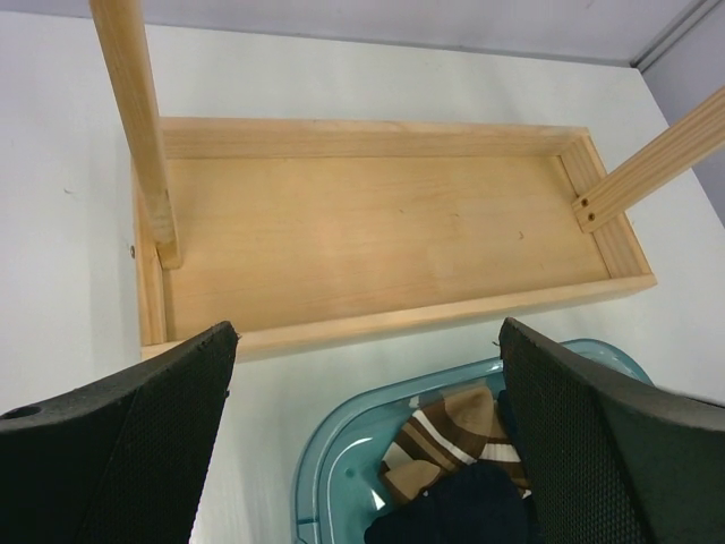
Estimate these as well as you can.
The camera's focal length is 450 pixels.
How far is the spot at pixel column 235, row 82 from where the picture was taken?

approximately 529 mm

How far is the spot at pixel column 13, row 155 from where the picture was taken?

approximately 417 mm

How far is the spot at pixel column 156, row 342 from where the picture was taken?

approximately 348 mm

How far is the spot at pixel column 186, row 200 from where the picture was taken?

approximately 447 mm

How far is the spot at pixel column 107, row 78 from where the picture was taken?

approximately 478 mm

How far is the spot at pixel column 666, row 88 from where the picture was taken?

approximately 822 mm

